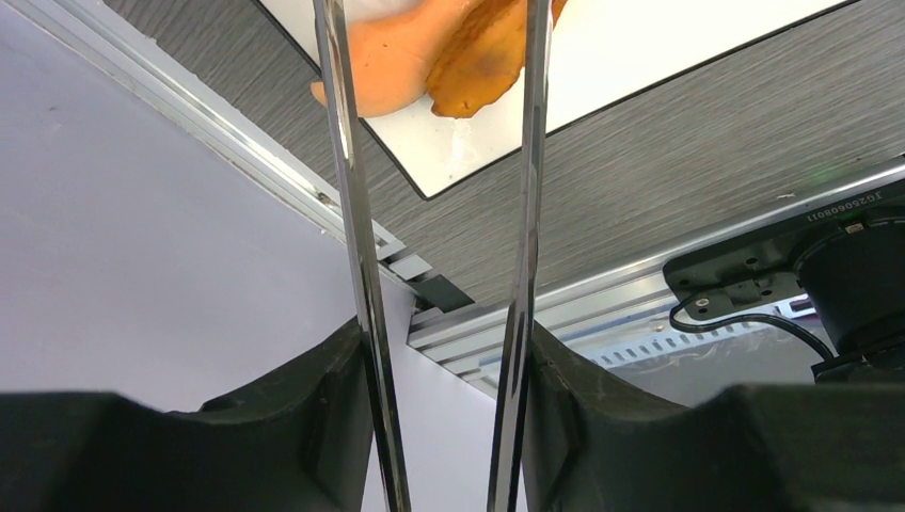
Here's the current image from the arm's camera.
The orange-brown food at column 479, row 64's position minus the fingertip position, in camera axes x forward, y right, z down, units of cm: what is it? 2.6, 1.3, -9.2
